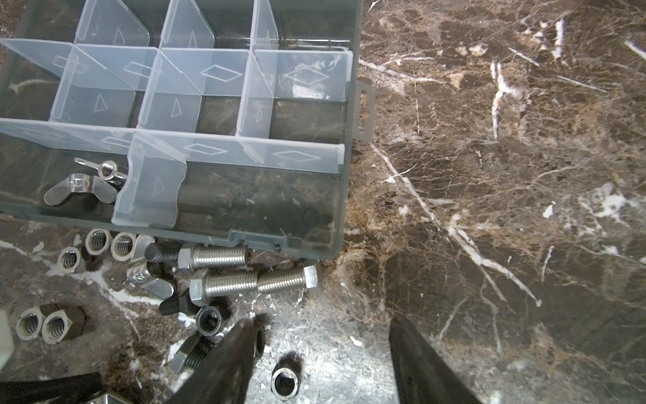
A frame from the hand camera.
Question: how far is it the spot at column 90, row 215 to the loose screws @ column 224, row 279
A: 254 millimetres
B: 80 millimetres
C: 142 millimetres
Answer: C

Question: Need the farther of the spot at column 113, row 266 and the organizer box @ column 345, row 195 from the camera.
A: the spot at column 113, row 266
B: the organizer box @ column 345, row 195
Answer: A

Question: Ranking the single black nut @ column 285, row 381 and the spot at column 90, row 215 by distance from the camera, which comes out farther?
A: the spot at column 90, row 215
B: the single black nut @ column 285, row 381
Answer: A

